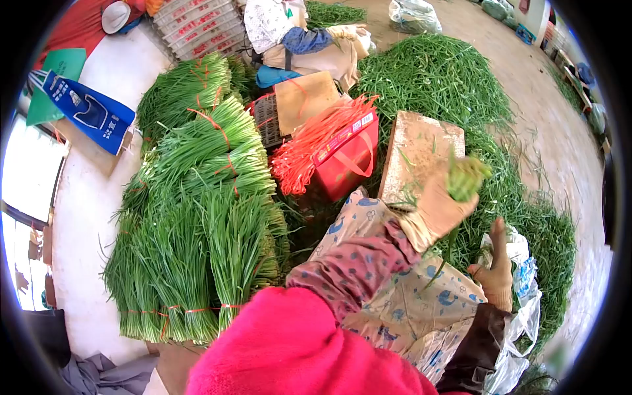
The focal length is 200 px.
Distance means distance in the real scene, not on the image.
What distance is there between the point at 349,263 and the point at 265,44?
3.501ft

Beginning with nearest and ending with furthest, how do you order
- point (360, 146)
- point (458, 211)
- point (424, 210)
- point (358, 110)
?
point (458, 211) → point (424, 210) → point (358, 110) → point (360, 146)

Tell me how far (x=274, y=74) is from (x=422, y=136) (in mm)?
850

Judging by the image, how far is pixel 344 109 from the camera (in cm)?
63.3

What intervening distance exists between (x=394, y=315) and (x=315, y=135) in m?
0.586

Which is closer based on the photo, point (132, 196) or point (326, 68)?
point (132, 196)

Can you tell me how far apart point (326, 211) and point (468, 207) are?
2.549 ft

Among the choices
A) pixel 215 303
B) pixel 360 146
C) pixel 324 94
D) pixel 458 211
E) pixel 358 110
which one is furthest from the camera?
pixel 324 94

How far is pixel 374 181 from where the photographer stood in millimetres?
951

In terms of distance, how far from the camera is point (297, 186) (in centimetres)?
61.8

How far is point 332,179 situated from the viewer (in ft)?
2.430

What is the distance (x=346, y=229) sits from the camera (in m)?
0.477

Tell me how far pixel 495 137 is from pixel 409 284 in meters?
1.178

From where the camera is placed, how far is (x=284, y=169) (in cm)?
61.4

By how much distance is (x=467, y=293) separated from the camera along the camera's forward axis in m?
0.420

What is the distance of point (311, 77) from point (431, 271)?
0.995 m

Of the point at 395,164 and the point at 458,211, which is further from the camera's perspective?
the point at 395,164

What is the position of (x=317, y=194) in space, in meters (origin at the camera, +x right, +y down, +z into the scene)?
(0.036, -0.025, 1.067)

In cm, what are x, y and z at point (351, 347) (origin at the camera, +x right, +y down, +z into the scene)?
(5.4, 19.4, 20.9)

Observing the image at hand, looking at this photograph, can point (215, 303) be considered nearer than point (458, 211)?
No

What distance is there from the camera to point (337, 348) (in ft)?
0.627

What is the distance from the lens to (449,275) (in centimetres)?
48.1

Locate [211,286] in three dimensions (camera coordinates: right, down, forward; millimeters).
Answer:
(-314, 276, 542)
